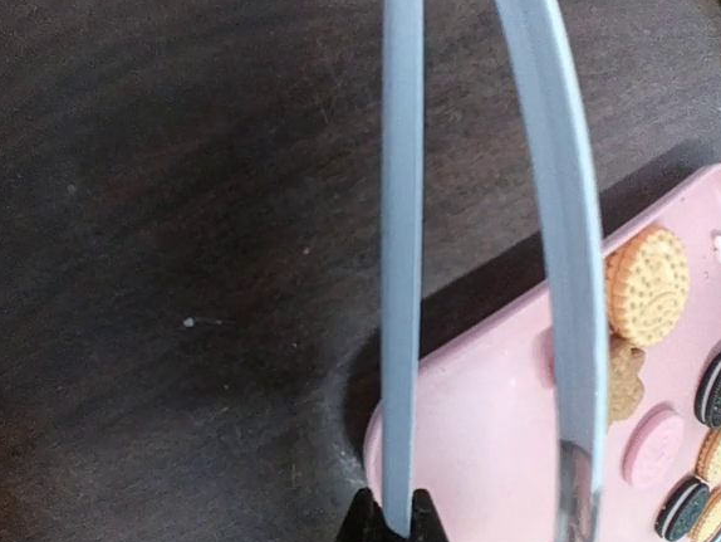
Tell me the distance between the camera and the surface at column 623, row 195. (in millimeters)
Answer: 141 mm
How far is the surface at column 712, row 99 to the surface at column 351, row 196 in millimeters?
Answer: 198 mm
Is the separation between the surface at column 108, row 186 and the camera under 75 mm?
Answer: no
